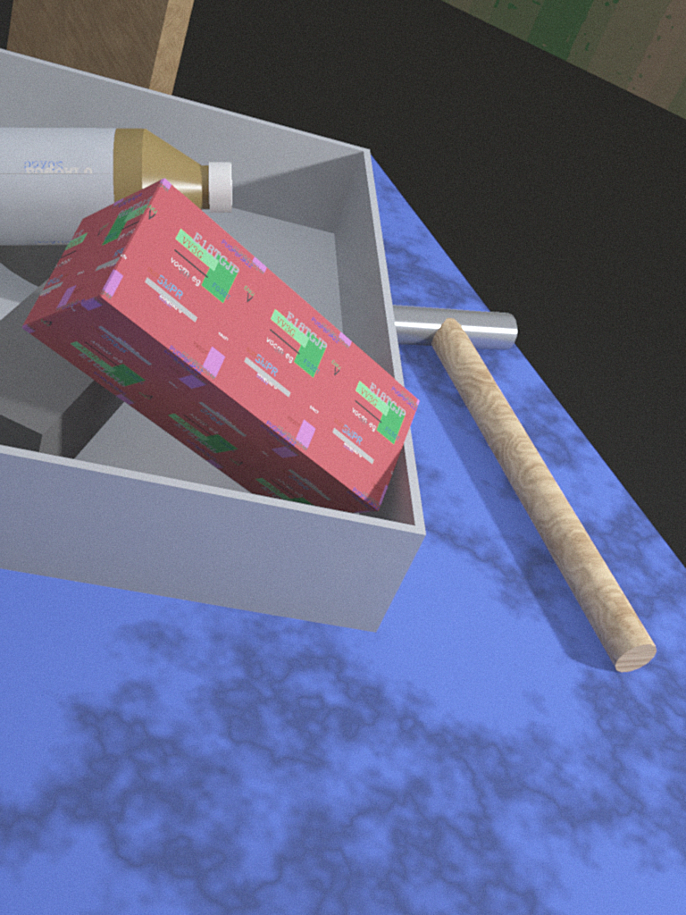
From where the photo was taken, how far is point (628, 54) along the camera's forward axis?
12.923ft

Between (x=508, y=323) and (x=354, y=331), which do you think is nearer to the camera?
(x=354, y=331)

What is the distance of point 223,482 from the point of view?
0.662 metres

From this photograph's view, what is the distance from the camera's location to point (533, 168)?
3.267 m

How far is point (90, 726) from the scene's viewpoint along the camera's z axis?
1.712 feet

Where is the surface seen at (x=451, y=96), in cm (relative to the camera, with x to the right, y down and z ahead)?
(32.0, -106.1, 346.6)

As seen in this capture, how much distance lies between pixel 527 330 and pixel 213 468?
201.1 centimetres

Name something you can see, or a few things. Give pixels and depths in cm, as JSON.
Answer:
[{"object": "hammer", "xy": [528, 469], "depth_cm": 72.6}]

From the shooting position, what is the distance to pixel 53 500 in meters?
0.544

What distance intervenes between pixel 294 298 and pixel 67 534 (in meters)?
0.158

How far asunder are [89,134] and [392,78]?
291.1cm

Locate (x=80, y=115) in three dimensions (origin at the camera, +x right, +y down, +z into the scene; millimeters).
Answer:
(-186, -243, 836)

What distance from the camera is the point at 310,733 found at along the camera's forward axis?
55.7 cm

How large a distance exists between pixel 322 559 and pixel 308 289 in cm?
31.0

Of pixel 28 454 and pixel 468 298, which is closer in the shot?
pixel 28 454

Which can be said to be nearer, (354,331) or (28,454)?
(28,454)

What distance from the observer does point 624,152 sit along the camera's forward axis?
3571mm

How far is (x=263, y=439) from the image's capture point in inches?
22.61
